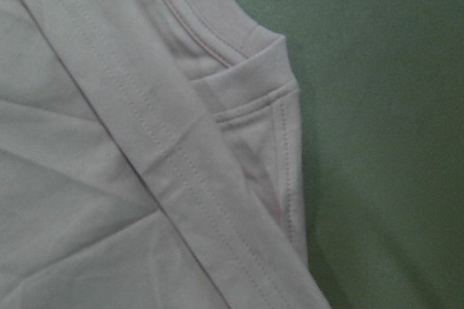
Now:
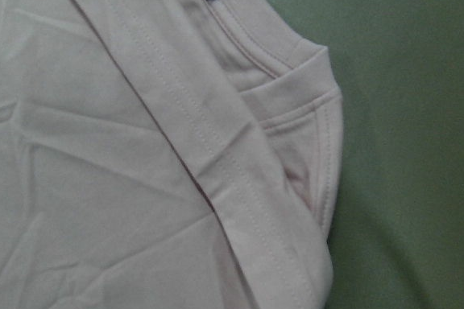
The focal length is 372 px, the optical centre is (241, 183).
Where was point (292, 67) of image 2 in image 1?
[247, 57]
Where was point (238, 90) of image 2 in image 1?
[189, 78]
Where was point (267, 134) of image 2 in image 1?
[221, 129]
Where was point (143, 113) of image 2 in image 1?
[79, 101]
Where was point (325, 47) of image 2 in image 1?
[282, 36]
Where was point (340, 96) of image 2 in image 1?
[297, 90]
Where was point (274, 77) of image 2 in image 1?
[227, 66]
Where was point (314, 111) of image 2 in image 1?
[270, 105]
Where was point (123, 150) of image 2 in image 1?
[54, 142]
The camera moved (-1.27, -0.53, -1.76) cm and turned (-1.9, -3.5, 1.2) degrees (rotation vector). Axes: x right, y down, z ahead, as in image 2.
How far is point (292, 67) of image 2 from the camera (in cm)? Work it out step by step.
Same point in image 1: (247, 57)
Lens distortion: small
Corrected for the turn = (247, 57) rotated by (1.9, 3.5, -1.2) degrees = (267, 42)
Disparity in x = 267 - 292 = -25 px
Pixels from centre = 267 - 241 = 26 px
Depth = (focal length * move right - pixels from centre * move ahead) / disparity = (372 * (-1.27) - 26 * (-1.76)) / (-25) = (-472.44 - (-45.76)) / (-25) = -426.68 / (-25) = 17.1 cm
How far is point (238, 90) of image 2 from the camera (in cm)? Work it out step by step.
Same point in image 1: (189, 78)
Lens distortion: small
Corrected for the turn = (189, 78) rotated by (1.9, 3.5, -1.2) degrees = (209, 66)
Disparity in x = 209 - 238 = -29 px
Pixels from centre = 209 - 241 = -32 px
Depth = (focal length * move right - pixels from centre * move ahead) / disparity = (372 * (-1.27) - (-32) * (-1.76)) / (-29) = (-472.44 - 56.32) / (-29) = -528.76 / (-29) = 18.2 cm
